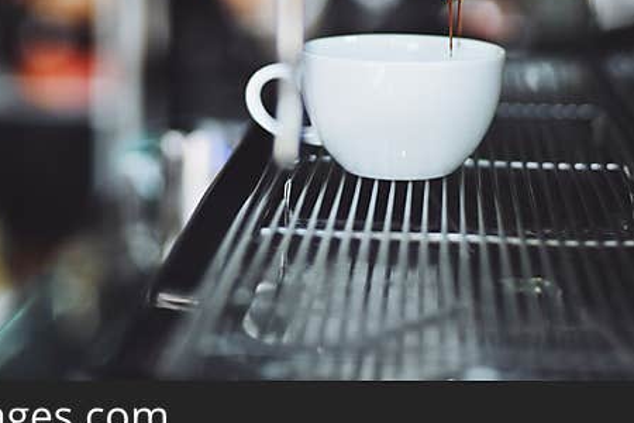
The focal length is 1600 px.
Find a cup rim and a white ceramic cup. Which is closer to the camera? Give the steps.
Cup rim: at (469, 44), depth ≈ 80.8 cm
White ceramic cup: at (392, 100), depth ≈ 71.9 cm
Compare the depths: 71.9 < 80.8
Closer: white ceramic cup
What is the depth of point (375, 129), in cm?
73.0
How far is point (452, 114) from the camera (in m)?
0.730
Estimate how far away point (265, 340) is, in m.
0.586
